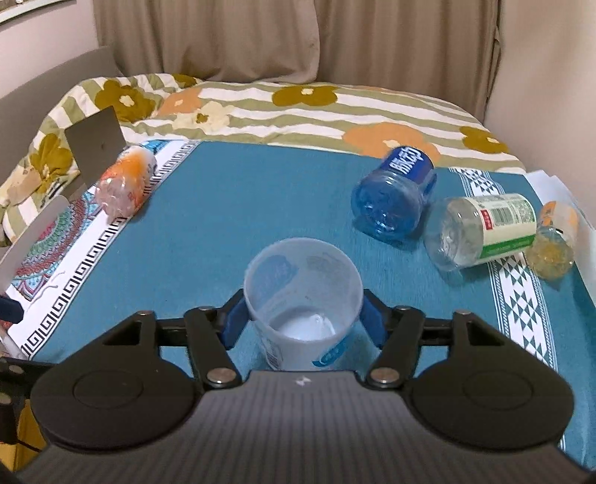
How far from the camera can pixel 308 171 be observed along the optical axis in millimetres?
336

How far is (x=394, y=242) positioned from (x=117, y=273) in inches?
10.61

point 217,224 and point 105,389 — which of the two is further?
point 217,224

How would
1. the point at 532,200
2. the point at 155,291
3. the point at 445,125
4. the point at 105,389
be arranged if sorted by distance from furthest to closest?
1. the point at 445,125
2. the point at 532,200
3. the point at 155,291
4. the point at 105,389

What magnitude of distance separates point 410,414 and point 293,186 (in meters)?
0.287

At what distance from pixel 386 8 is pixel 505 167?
93.6 cm

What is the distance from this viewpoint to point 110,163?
0.680m

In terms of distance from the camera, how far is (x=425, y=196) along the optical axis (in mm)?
225

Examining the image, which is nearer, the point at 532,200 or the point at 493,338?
the point at 493,338

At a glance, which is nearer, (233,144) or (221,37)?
(233,144)

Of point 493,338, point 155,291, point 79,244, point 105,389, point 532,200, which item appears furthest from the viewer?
point 532,200

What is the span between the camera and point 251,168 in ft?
1.129

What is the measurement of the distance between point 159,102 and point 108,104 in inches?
10.49

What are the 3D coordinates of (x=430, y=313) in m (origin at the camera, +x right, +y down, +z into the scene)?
(0.102, 0.065, 0.195)

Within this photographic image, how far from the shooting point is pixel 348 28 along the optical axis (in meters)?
1.050

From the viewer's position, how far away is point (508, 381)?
44mm

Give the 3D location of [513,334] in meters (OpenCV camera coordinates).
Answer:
(0.180, 0.088, 0.171)

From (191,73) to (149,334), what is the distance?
1.669 metres

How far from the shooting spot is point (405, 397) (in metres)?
0.049

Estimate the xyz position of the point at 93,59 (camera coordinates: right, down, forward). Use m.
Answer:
(-1.126, -0.936, 0.955)

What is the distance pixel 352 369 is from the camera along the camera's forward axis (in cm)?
16.8

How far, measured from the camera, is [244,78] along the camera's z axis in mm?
1290

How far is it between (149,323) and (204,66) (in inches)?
64.35
